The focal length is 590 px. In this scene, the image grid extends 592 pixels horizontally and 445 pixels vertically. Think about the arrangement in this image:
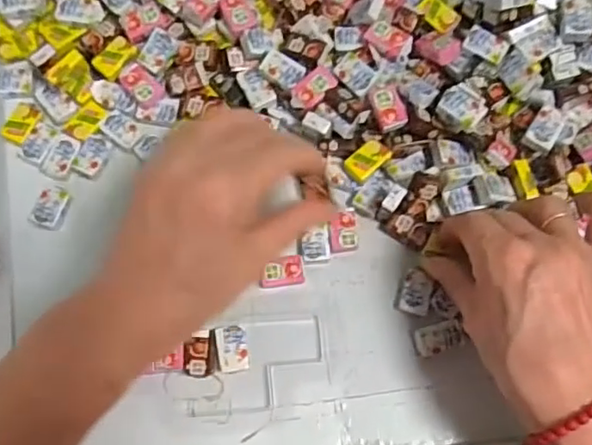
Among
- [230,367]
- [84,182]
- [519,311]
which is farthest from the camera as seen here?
[84,182]

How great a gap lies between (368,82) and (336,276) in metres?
0.12

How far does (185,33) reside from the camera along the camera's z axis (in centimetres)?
39.1

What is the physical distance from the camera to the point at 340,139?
37.2cm

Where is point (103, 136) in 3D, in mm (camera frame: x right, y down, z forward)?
(-121, -53, 375)

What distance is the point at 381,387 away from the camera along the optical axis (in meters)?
0.34

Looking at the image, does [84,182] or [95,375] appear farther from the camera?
[84,182]

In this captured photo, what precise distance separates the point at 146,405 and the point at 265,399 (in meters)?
0.07

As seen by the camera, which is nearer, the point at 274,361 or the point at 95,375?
the point at 95,375

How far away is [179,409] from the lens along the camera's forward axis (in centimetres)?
33.3

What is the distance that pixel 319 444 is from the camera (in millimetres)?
327

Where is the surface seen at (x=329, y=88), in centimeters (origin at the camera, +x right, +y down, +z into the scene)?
(2.0, -8.1, 37.0)

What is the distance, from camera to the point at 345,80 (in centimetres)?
37.2

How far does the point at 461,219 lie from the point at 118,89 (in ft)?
0.75

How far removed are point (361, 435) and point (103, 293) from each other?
17.4 cm

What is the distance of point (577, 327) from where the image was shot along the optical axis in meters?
0.27

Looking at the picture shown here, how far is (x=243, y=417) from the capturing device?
0.33m

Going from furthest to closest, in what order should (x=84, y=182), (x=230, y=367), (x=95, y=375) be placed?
1. (x=84, y=182)
2. (x=230, y=367)
3. (x=95, y=375)

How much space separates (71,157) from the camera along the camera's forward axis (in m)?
0.37

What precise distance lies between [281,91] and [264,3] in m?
0.07

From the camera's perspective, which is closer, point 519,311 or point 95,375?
point 95,375

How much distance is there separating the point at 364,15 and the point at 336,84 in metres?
0.05

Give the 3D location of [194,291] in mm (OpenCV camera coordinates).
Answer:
(-43, 29, 245)
